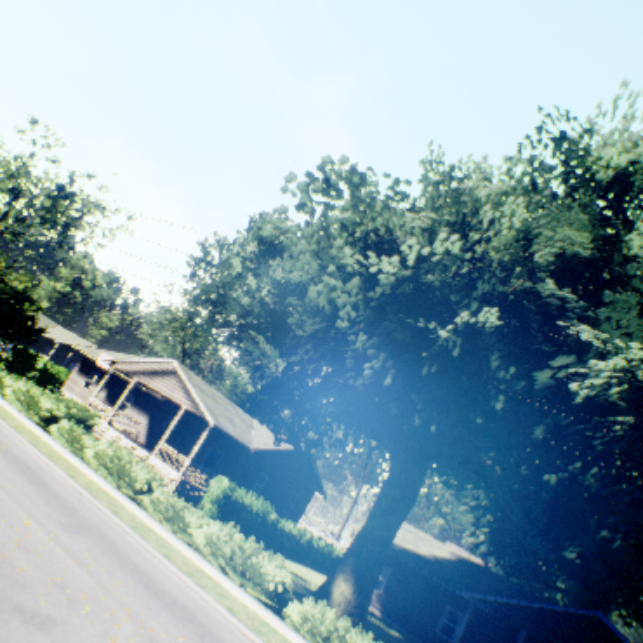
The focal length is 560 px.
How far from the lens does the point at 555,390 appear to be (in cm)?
1907

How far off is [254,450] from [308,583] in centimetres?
942

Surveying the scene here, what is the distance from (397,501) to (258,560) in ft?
21.7

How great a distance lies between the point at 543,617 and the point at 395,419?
13.4 meters

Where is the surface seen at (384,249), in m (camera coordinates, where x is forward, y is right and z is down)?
(17.59, 1.95, -2.23)

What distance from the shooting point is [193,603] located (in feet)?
43.6

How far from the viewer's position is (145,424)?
4027 cm

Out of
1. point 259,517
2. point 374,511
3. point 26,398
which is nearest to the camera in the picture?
point 374,511

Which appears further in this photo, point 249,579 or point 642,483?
point 642,483

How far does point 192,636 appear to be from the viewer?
11.0m

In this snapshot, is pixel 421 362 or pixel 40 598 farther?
pixel 421 362

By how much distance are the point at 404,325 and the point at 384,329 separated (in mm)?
1268

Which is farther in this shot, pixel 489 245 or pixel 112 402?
pixel 112 402

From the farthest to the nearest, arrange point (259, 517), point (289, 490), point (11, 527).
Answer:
point (289, 490) > point (259, 517) > point (11, 527)

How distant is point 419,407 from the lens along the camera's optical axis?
53.0 ft

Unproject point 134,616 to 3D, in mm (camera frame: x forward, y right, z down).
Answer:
(10247, -3543, 5579)

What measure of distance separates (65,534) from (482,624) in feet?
84.8

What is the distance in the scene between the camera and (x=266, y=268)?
23.2m

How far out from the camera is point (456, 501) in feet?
163

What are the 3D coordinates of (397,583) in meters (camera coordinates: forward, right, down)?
(33.89, 4.56, 16.03)

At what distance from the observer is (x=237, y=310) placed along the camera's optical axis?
23623 mm

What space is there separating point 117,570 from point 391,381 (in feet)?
30.3

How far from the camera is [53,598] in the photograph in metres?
8.85
